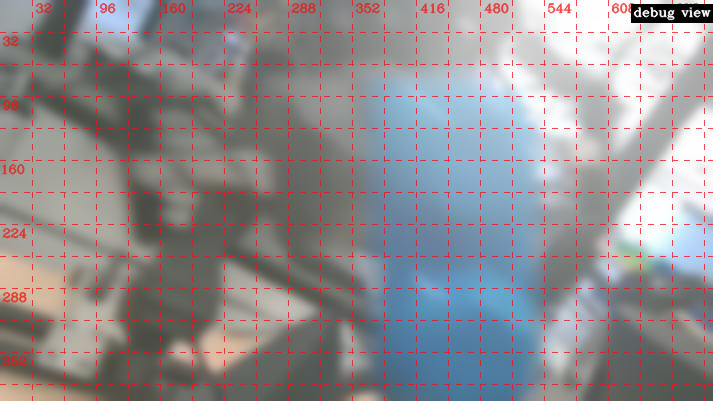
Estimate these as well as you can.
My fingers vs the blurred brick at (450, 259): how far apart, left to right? left: 0.4 centimeters
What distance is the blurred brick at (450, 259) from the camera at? about 10.5 centimeters
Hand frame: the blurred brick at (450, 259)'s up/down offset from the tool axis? up: 1.4 centimeters
